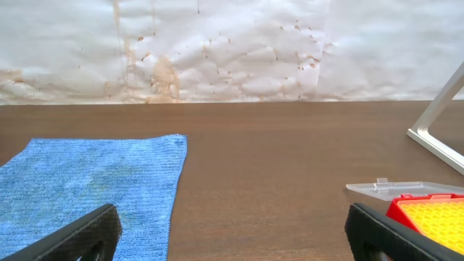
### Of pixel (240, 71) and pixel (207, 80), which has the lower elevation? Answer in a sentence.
Pixel (207, 80) is lower.

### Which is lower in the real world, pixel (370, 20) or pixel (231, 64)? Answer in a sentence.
Pixel (231, 64) is lower.

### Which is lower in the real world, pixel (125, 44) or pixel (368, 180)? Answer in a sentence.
It's pixel (368, 180).

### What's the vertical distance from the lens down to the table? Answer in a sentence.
It's 249 millimetres up.

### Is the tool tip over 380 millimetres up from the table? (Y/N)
N

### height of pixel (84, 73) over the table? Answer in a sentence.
It's 79 millimetres up.

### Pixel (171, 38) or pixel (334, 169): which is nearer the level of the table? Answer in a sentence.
Pixel (334, 169) is lower.

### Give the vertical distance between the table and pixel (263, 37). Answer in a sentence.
It's 159 millimetres up.

